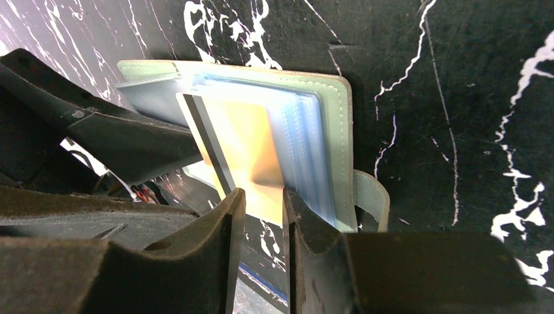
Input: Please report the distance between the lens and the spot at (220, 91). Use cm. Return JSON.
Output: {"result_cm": 13.3}
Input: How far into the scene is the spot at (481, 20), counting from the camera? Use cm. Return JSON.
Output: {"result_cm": 6.4}
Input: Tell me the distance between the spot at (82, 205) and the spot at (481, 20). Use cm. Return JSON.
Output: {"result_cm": 15.2}
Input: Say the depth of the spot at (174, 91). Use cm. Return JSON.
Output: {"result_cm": 15.6}
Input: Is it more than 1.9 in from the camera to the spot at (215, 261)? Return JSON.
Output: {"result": true}
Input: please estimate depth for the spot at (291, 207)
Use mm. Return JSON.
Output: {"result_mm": 110}
